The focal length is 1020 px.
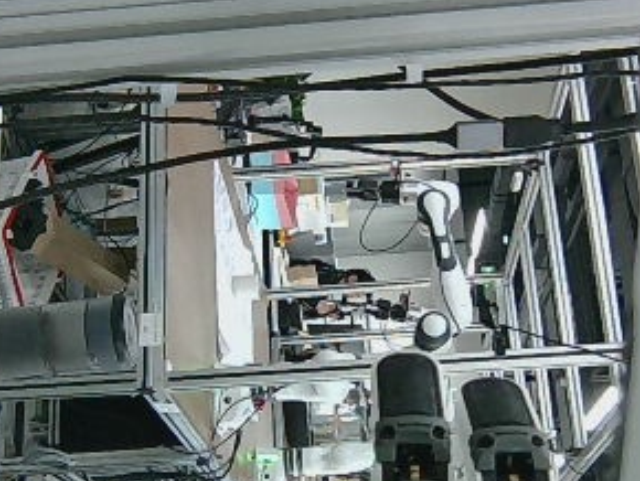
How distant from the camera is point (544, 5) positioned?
53.3 cm

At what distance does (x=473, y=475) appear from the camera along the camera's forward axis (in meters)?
0.264

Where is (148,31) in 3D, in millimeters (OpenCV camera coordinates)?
(-88, -107, 540)

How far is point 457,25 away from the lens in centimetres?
53.2

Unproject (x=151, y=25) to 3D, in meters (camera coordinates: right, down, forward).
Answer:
(-0.087, -0.110, 0.540)

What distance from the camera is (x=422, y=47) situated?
21.14 inches

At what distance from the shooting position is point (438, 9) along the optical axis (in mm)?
538

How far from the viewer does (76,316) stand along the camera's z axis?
3.238 ft

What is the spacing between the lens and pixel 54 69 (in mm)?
542

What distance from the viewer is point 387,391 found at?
10.78 inches

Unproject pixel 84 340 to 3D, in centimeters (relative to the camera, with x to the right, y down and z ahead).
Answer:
(-22.5, 9.6, 97.8)

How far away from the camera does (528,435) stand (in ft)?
0.864
